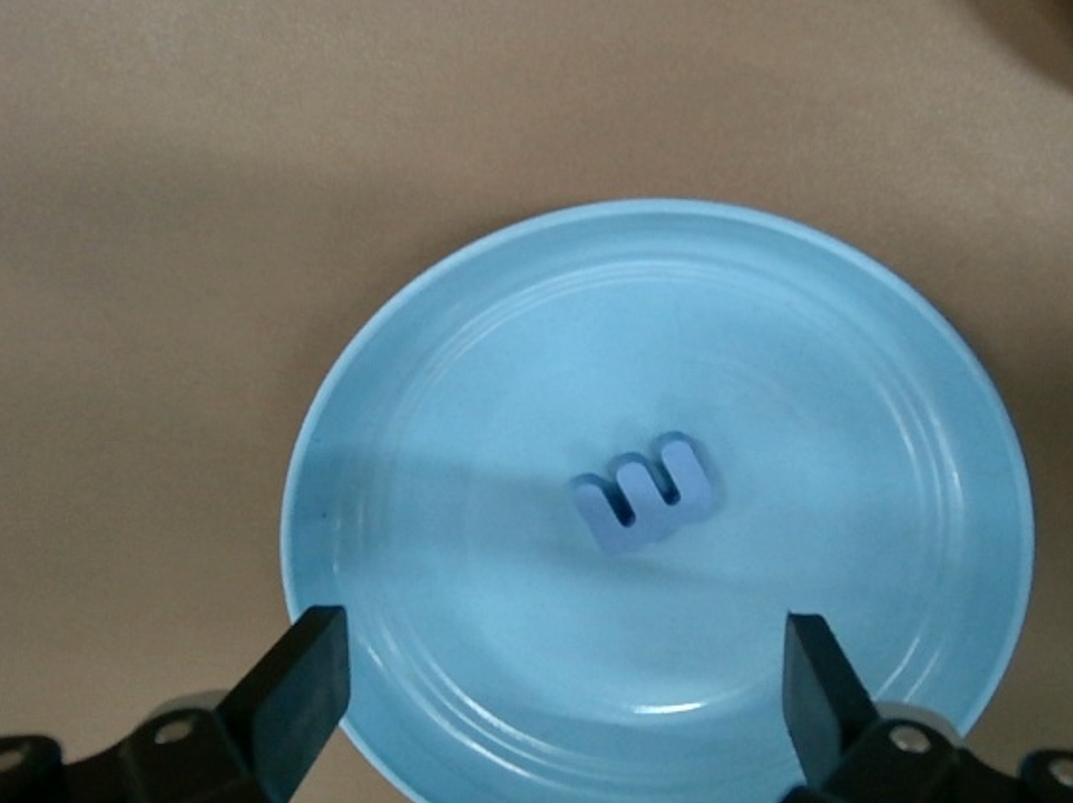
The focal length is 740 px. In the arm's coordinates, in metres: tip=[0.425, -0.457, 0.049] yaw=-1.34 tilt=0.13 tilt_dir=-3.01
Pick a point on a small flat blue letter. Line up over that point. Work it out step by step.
Small flat blue letter: at (649, 492)
Spot straight below the gripper: (580, 541)
Error right in the image ≈ 0.020 m
Error up in the image ≈ 0.018 m
Image right, in the arm's axes = (cos(yaw), sin(yaw)) = (cos(-1.34), sin(-1.34)) = (0.229, -0.973)
Image up, in the arm's axes = (-sin(yaw), cos(yaw)) = (0.973, 0.229)
Move = error right × image right + error up × image up = 0.020 × (0.229, -0.973) + 0.018 × (0.973, 0.229) = (0.022, -0.015) m
Goal = tip + move = (0.425, -0.457) + (0.022, -0.015) = (0.447, -0.472) m
Distance to move = √(0.022² + (-0.015)²) = 0.027 m
Lined up before moving (within 0.02 m)? 0.027 ≥ 0.02, so no
